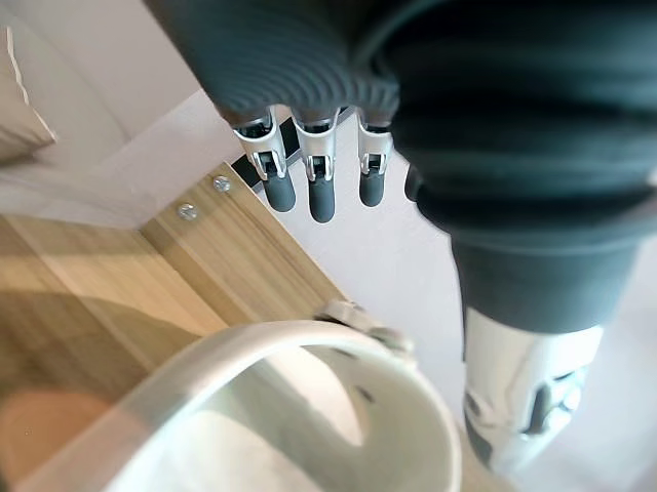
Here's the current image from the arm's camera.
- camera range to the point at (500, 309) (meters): 0.05
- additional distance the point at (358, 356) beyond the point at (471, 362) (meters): 0.04
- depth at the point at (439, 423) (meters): 0.12
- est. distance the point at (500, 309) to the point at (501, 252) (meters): 0.01
